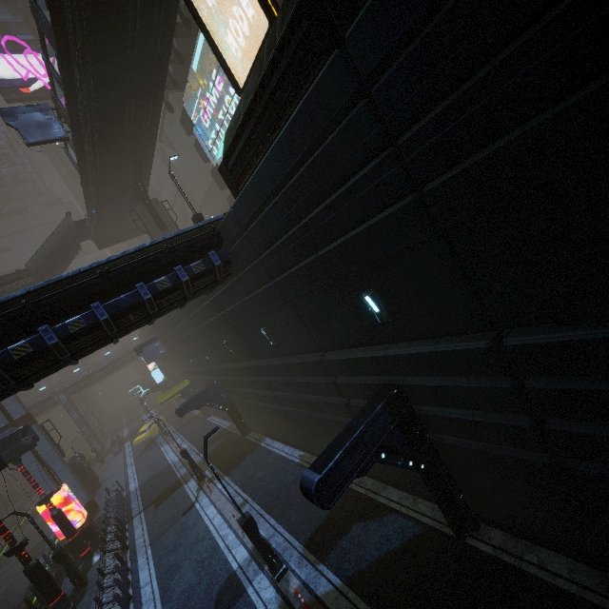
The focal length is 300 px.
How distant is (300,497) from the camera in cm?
1401

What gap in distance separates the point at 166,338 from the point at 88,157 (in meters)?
16.6

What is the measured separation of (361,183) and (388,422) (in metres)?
5.82

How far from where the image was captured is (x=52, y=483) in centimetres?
2484

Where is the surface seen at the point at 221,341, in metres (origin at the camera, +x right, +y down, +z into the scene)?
(-5.12, 2.25, 18.73)

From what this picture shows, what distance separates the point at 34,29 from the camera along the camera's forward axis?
5775cm

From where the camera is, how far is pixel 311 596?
9.55 meters

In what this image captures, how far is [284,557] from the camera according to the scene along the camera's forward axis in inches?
452

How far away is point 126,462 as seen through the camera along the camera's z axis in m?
35.1

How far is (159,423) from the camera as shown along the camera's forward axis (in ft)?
115

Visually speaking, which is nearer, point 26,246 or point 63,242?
point 63,242

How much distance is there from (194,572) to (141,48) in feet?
84.0

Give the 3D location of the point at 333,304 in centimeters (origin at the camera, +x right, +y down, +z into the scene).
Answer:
(86, 1, 906)

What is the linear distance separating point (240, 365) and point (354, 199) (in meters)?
13.7

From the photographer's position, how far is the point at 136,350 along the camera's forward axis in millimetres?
30891

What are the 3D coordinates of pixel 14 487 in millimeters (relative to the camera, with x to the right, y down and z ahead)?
(-50017, 31620, 52562)

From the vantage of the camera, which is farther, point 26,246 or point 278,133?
point 26,246

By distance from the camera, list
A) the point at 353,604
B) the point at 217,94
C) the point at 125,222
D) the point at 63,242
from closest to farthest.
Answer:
the point at 353,604 < the point at 217,94 < the point at 63,242 < the point at 125,222

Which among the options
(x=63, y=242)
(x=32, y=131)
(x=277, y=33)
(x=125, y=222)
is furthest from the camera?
(x=125, y=222)

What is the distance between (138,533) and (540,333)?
950 inches

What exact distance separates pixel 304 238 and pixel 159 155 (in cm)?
4883

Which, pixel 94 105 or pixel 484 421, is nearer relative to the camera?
pixel 484 421

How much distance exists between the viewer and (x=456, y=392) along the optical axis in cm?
704
